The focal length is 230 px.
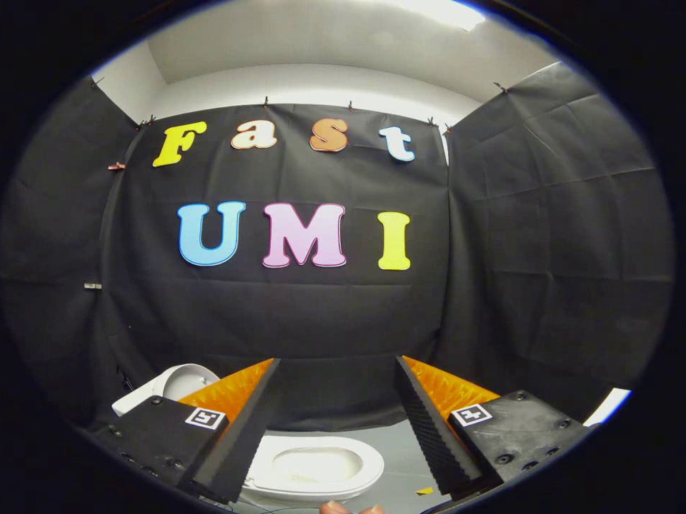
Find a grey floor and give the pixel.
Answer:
(401, 446)

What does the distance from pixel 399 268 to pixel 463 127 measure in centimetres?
102.9

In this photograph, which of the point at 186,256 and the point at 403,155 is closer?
the point at 186,256

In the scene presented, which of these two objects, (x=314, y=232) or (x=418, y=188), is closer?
(x=314, y=232)

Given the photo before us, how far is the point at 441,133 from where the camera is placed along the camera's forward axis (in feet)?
4.064

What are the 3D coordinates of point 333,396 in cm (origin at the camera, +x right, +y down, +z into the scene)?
(-4.3, 74.6, 90.9)

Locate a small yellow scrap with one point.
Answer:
(424, 491)

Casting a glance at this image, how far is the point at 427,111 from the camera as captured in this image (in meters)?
1.287

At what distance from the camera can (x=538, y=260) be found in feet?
2.032

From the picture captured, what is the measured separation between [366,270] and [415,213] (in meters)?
0.416

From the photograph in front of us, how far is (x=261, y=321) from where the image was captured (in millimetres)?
883

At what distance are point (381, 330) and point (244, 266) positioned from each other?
66.7 cm

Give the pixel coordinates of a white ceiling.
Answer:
(334,43)

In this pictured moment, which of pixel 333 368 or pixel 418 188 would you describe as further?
pixel 418 188

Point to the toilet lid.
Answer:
(180, 382)

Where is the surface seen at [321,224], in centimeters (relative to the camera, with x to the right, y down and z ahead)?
(-9.3, -16.1, 99.6)

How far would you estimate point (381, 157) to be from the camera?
1116 millimetres

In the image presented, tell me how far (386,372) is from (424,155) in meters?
1.331

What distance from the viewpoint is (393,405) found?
97.6 cm

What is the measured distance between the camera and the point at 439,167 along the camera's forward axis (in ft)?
3.845

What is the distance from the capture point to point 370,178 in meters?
1.081
